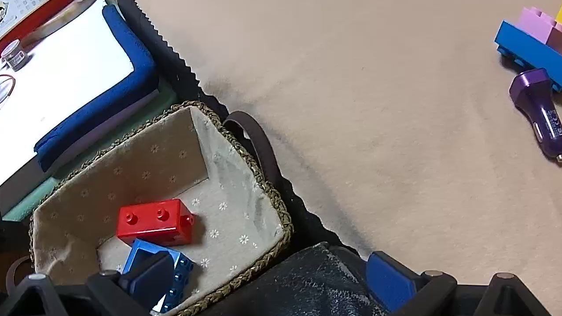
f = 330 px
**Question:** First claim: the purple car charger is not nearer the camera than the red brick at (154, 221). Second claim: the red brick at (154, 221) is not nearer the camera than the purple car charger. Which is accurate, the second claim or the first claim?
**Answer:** The second claim.

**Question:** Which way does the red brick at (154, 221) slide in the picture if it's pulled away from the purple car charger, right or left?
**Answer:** Left.

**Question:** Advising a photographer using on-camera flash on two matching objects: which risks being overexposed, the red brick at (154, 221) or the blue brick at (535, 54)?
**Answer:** The blue brick.

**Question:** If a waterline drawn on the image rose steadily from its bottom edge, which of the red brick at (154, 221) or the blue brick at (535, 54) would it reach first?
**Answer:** The red brick.

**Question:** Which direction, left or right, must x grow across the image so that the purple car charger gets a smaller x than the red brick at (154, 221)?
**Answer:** Left.

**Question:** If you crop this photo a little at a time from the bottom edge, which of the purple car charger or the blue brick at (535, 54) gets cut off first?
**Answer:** The purple car charger.

